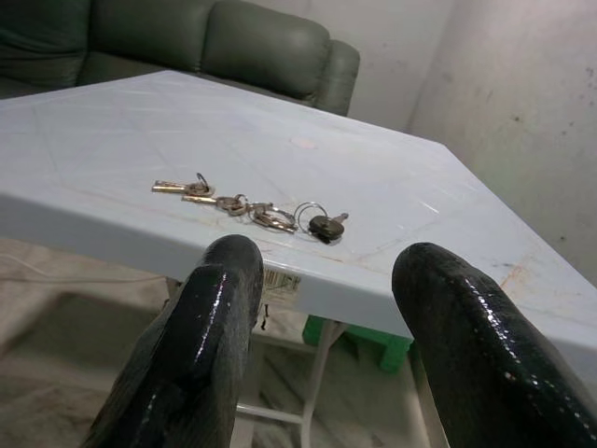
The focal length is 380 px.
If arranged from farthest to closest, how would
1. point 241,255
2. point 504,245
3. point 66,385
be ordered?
point 66,385 > point 504,245 > point 241,255

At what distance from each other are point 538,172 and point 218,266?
1.039 m

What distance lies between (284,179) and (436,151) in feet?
1.820

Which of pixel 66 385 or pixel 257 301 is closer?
pixel 257 301

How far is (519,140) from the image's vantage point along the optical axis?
3.377ft

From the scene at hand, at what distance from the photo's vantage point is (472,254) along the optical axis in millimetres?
427

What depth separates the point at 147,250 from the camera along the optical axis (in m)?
0.308

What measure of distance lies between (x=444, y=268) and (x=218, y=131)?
56.7 cm

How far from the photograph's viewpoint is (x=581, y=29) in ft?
2.969

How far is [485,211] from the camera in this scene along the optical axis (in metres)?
0.594

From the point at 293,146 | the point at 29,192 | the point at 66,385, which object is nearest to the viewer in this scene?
the point at 29,192

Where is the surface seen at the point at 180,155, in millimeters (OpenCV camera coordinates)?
(-152, -85, 464)

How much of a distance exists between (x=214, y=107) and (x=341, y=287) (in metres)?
0.551

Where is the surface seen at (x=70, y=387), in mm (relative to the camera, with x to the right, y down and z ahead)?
(-558, 387, 899)

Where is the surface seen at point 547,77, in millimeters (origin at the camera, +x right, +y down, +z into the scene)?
(628, -381, 980)

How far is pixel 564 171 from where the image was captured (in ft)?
2.791

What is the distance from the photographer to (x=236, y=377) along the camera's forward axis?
7.5 cm

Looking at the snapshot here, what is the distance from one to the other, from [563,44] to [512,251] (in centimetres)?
78.5

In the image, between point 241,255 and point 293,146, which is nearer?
point 241,255

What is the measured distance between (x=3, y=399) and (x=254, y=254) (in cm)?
106.9

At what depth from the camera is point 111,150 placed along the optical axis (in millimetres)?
422

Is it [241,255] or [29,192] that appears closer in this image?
[241,255]

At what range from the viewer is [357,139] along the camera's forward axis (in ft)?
2.648
